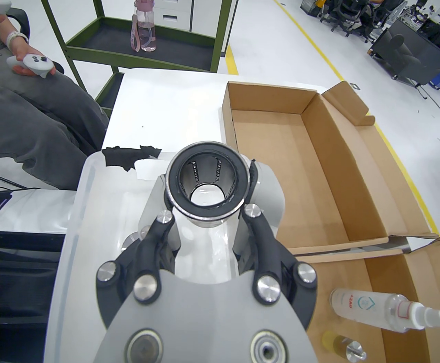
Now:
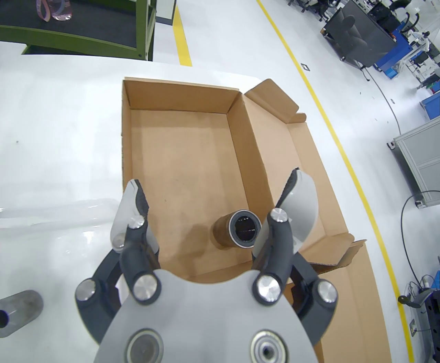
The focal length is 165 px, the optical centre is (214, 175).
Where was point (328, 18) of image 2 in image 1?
[374, 39]
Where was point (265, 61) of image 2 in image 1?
[312, 82]
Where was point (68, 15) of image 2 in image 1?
[153, 48]
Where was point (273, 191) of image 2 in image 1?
[362, 175]
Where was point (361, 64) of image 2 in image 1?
[416, 82]
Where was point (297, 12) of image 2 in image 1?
[341, 36]
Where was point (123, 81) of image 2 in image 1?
[227, 83]
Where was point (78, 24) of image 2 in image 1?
[161, 54]
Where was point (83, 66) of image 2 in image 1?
[186, 78]
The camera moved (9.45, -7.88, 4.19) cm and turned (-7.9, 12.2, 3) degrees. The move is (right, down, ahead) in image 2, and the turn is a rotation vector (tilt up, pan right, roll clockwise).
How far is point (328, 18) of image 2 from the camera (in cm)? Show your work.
Match in image 1: (374, 39)
Lens distortion: too large to triangulate
Estimated depth ≈ 324.9 cm
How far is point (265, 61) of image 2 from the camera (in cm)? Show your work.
Match in image 1: (312, 82)
Lens distortion: too large to triangulate
Estimated depth ≈ 169.9 cm
